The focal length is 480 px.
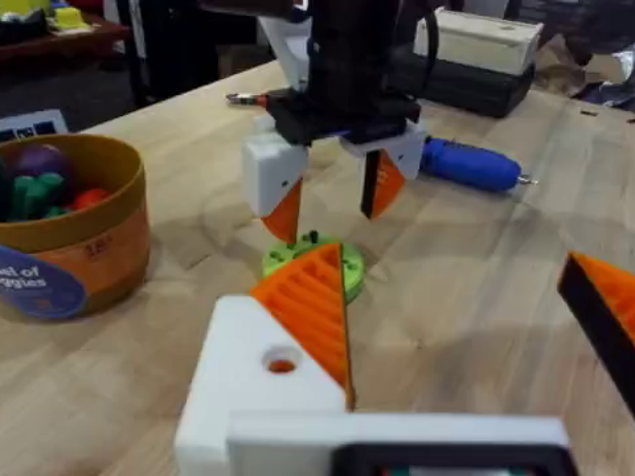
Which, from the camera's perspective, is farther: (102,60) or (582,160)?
(102,60)

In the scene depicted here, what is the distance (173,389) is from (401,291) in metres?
0.202

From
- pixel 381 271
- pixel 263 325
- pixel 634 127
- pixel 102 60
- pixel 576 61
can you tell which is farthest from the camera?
pixel 102 60

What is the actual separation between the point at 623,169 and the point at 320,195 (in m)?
0.423

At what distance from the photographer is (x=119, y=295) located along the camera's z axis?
39.8cm

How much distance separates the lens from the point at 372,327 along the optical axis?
38.9cm

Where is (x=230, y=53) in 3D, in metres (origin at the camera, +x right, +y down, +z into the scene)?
(-0.456, -0.978, 2.591)

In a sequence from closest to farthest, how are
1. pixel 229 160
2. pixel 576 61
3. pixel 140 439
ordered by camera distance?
1. pixel 140 439
2. pixel 229 160
3. pixel 576 61

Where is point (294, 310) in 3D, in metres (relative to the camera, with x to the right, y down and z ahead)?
(-0.007, 0.024, 0.158)

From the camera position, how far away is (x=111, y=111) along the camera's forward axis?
9.868ft

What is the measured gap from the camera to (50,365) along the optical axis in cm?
35.1

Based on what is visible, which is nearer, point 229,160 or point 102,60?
point 229,160

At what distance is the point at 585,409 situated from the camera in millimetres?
331

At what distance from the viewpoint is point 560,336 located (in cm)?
38.6

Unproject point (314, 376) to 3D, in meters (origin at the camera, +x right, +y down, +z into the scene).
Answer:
(-0.001, 0.037, 0.130)

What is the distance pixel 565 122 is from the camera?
2.531 feet

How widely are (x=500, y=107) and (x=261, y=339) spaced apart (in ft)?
2.365

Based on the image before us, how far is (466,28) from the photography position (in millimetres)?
780

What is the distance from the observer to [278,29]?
1.210ft

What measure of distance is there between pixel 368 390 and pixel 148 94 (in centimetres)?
291.6

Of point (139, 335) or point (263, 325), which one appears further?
point (139, 335)

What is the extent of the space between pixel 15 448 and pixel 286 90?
29.3cm

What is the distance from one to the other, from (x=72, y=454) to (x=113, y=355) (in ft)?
0.251
